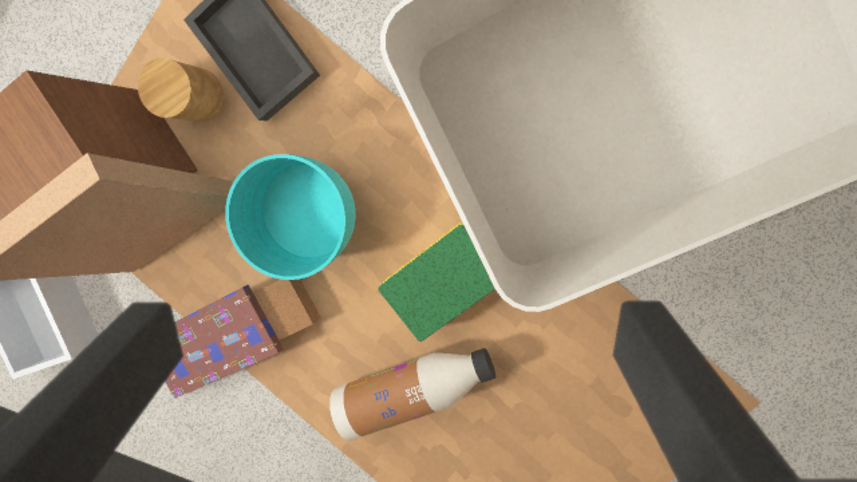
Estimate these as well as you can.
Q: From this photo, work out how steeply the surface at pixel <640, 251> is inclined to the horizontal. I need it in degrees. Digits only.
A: 90
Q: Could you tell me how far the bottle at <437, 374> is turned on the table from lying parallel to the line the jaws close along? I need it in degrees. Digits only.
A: 23
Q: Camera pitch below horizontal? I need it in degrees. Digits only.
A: 77
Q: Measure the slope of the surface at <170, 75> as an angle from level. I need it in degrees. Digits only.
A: 0
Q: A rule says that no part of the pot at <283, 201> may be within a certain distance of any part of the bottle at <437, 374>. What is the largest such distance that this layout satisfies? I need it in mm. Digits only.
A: 119
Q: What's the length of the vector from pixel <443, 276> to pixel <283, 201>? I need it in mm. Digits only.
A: 179
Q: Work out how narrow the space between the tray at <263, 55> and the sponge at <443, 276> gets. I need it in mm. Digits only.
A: 193
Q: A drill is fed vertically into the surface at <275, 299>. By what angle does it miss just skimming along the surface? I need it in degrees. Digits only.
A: 90
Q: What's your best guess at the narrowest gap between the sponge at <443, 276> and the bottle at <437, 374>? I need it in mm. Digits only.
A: 19
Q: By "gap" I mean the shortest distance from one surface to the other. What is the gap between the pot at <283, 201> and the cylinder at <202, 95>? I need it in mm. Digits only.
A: 78
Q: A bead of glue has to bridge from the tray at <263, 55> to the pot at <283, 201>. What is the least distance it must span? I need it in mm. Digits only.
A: 44
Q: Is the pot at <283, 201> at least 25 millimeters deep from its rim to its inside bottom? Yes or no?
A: Yes
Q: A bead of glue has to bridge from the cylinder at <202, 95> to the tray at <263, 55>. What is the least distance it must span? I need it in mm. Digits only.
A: 14
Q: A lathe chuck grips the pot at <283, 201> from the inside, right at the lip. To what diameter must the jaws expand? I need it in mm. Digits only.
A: 106
